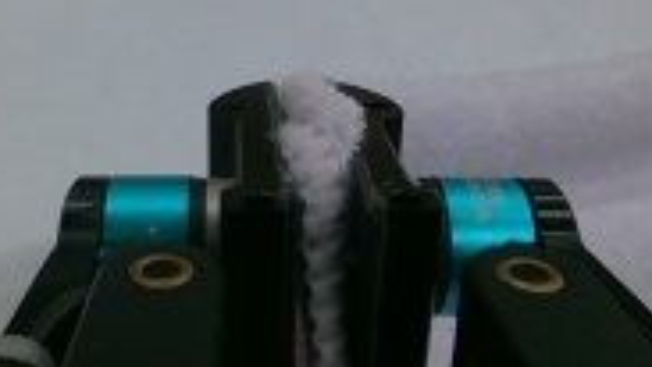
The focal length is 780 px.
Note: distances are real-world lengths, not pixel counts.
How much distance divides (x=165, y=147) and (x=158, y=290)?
113 millimetres

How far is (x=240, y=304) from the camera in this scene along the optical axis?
82mm

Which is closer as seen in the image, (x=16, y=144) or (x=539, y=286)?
(x=539, y=286)

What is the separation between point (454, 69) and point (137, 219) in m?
0.162

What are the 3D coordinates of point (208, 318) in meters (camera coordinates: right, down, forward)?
(-0.010, 0.011, 0.066)

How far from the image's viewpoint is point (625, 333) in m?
0.069

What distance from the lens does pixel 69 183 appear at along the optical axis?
0.534 ft

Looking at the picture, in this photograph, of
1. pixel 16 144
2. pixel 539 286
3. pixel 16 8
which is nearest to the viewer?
pixel 539 286

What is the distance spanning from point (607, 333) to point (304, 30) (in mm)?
162

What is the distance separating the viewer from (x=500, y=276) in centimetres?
7.5

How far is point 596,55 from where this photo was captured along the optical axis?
0.843 feet

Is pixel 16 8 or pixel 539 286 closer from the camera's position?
pixel 539 286

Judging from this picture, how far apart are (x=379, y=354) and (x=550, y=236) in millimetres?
22

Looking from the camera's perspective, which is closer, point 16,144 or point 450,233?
point 450,233

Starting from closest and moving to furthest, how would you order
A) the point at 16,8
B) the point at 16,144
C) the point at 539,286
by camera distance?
1. the point at 539,286
2. the point at 16,144
3. the point at 16,8

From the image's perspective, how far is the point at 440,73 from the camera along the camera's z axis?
8.91 inches

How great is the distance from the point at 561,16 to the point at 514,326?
0.217 m

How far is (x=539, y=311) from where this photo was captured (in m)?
0.071

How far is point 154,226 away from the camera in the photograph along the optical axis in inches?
3.24

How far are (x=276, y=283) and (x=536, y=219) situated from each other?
0.095 feet

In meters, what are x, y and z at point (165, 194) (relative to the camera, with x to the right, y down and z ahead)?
(-0.018, 0.001, 0.084)

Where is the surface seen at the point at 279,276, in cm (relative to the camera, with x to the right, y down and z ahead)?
(-0.5, 1.0, 8.2)

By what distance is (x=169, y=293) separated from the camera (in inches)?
2.68
